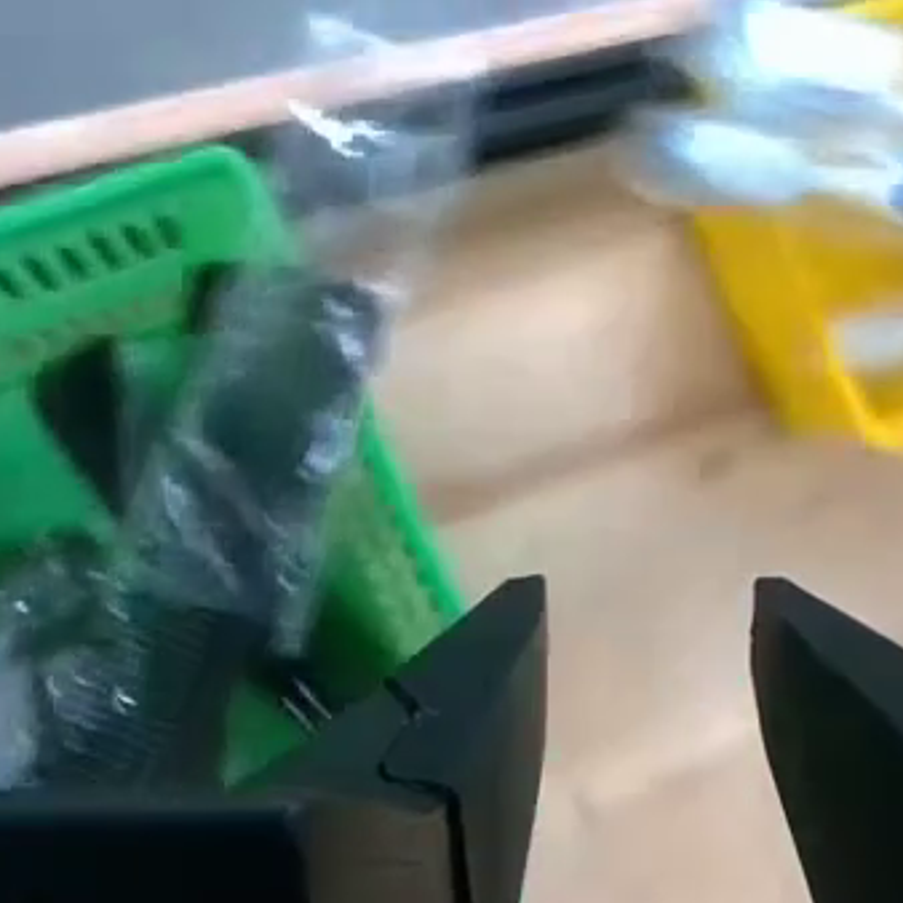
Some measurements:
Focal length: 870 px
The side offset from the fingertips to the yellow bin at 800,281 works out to 0.048 metres right.
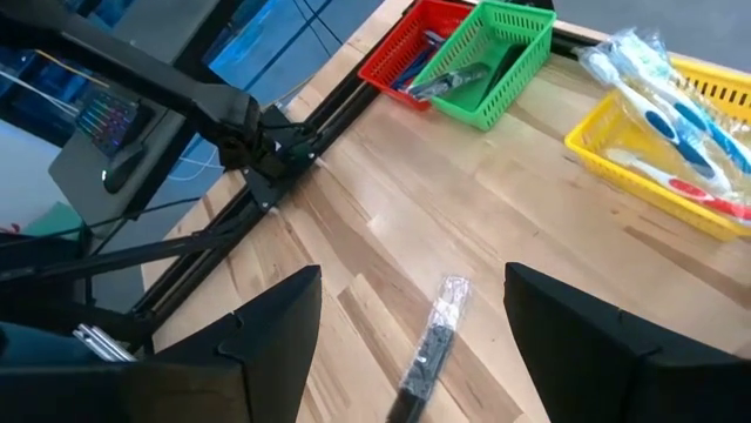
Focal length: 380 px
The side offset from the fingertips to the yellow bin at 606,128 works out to 0.203 metres right.
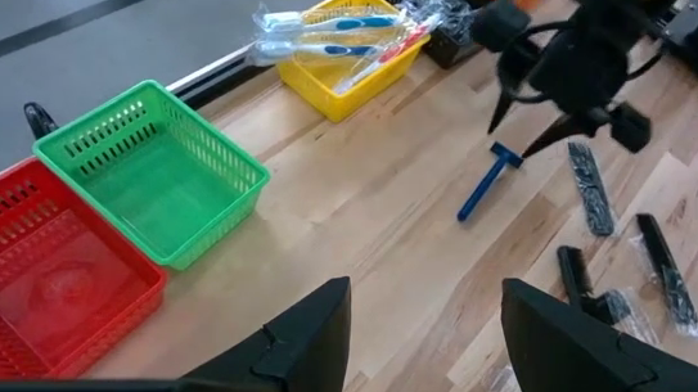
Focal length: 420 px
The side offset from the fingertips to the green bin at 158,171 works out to 0.226 metres left.
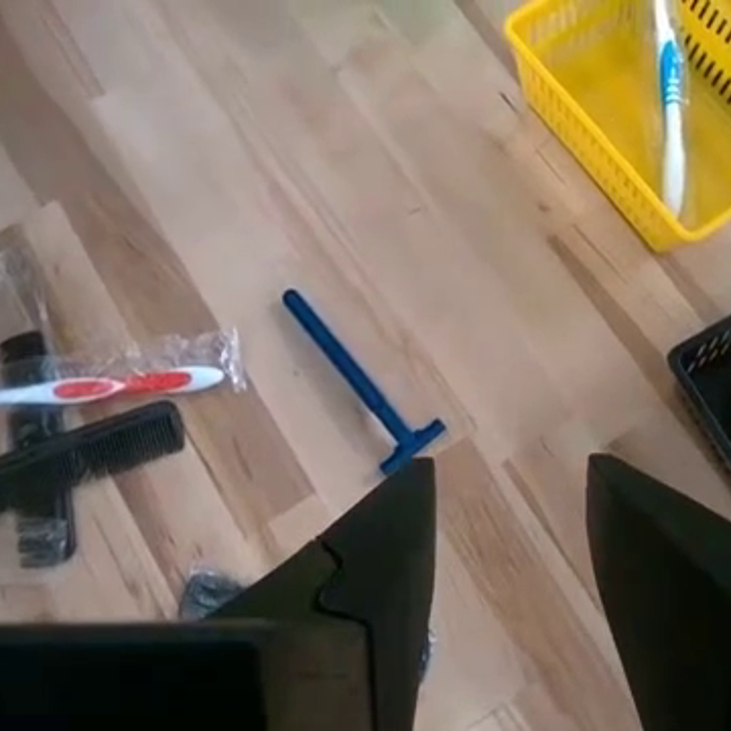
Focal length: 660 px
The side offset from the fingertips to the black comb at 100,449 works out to 0.198 metres left.
